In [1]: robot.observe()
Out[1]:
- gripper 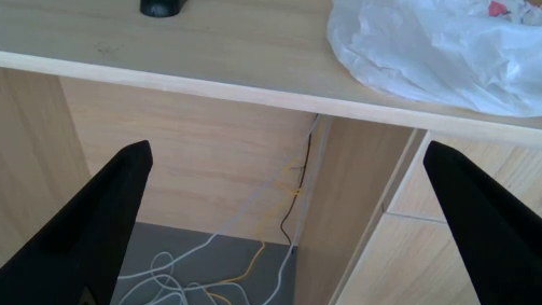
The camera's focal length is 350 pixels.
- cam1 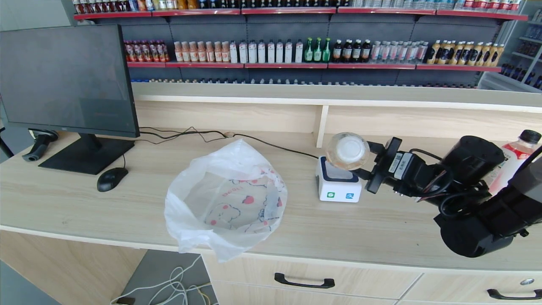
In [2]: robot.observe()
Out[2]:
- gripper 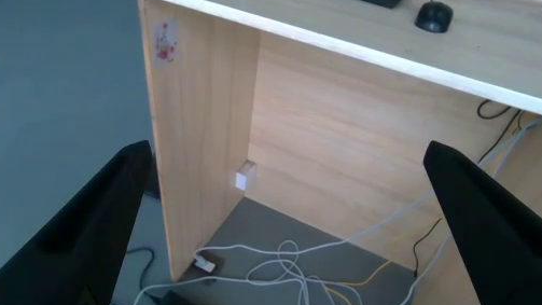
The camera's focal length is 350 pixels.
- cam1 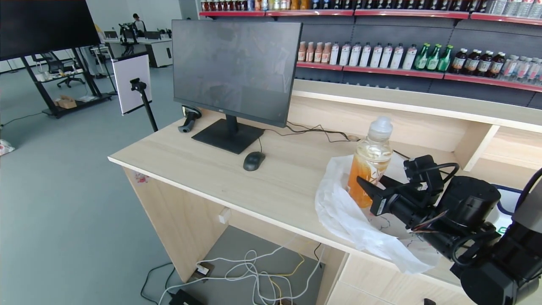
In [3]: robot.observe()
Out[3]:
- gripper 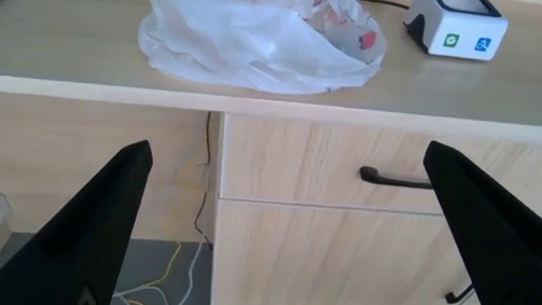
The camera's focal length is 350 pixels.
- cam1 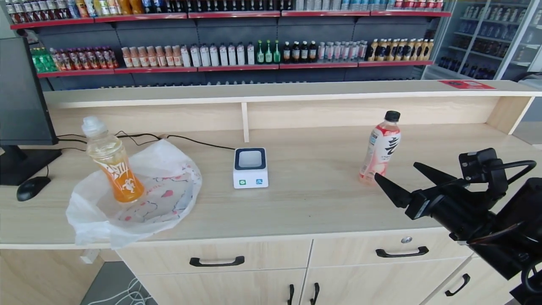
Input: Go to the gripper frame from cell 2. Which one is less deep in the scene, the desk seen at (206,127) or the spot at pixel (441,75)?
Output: the spot at pixel (441,75)
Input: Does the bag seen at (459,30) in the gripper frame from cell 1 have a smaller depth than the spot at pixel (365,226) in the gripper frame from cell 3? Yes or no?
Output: yes
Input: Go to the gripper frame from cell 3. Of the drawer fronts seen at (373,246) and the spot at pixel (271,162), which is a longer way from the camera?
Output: the drawer fronts seen at (373,246)
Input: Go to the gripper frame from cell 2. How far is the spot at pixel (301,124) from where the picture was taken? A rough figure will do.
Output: 1135 millimetres
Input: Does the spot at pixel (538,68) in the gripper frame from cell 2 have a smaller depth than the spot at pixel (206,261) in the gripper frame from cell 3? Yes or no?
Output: yes
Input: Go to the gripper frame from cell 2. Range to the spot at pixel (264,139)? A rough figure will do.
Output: 1229 millimetres
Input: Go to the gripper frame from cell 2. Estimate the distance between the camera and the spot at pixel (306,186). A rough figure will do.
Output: 1277 millimetres
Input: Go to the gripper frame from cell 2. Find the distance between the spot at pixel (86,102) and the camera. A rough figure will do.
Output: 1778 millimetres
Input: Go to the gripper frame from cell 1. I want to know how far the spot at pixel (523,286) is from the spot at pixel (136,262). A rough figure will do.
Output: 1283 millimetres
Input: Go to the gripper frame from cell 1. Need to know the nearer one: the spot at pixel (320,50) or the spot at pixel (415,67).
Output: the spot at pixel (415,67)
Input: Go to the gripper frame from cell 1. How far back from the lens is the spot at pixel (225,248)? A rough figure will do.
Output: 1252 millimetres
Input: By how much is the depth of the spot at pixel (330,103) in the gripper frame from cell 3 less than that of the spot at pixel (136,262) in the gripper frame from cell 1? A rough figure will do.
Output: 848 millimetres
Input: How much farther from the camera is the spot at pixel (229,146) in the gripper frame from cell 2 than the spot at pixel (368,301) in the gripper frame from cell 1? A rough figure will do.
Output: 531 millimetres
